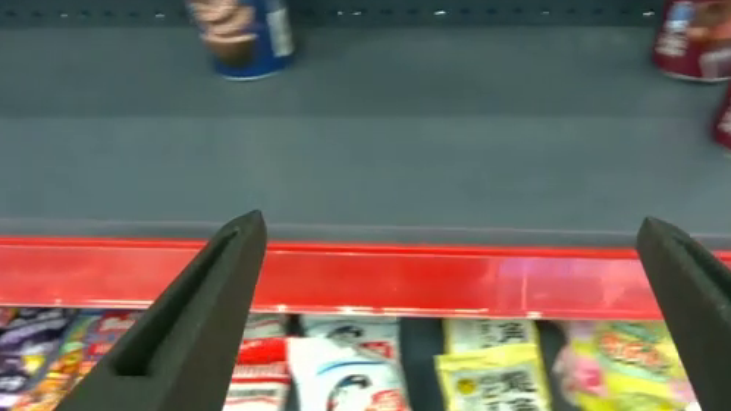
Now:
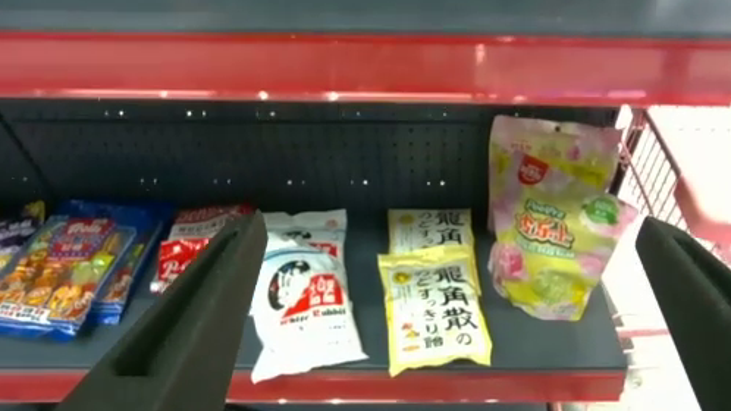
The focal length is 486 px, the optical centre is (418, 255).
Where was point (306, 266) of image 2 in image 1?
[366, 381]
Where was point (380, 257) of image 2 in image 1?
[439, 358]
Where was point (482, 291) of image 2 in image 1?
[551, 399]
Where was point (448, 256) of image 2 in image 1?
[513, 357]
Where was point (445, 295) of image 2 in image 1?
[515, 409]
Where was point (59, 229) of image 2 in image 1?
[93, 325]
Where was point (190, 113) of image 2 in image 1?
hidden
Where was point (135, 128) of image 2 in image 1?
hidden
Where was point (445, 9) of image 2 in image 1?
[595, 202]
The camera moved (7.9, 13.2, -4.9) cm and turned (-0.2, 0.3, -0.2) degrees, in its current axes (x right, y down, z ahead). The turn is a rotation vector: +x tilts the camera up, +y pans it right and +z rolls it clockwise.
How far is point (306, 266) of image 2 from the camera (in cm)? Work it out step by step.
In image 1: (366, 381)
Lens distortion: small
Without the rotation = (366, 381) rotated by (0.2, -0.3, 0.2) degrees = (363, 379)
Shift in y = 379 - 266 = 113 px
Pixels from centre = 379 - 255 = 124 px
Depth = (focal length * move down - pixels from centre * move ahead) / shift = (486 * 13.2 - 124 * (-4.9)) / 113 = (6415.2 - (-607.6)) / 113 = 7022.8 / 113 = 62.1 cm
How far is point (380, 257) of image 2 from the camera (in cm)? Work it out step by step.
In image 1: (439, 358)
Lens distortion: small
Without the rotation = (439, 358) rotated by (0.2, -0.3, 0.2) degrees = (436, 356)
Shift in y = 356 - 257 = 99 px
Pixels from centre = 356 - 255 = 101 px
Depth = (focal length * move down - pixels from centre * move ahead) / shift = (486 * 13.2 - 101 * (-4.9)) / 99 = (6415.2 - (-494.9)) / 99 = 6910.1 / 99 = 69.8 cm
